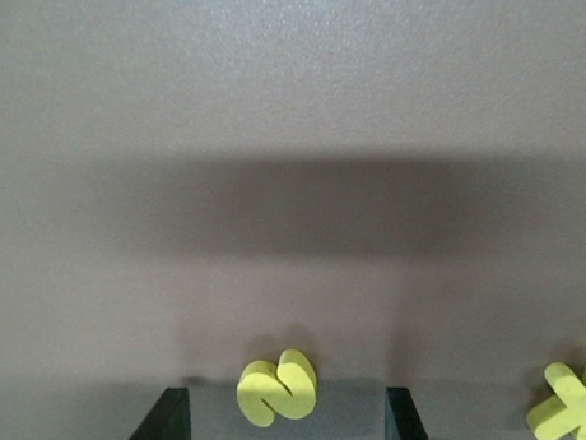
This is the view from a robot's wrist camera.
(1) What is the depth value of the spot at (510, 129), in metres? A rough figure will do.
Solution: 0.13 m
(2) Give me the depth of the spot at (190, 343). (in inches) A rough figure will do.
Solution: 6 in
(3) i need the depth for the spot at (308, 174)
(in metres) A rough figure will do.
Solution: 0.14 m
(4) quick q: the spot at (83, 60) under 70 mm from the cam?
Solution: No
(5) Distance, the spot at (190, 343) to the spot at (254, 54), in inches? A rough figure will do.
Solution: 3 in
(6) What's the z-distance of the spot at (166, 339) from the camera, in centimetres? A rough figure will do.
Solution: 15 cm
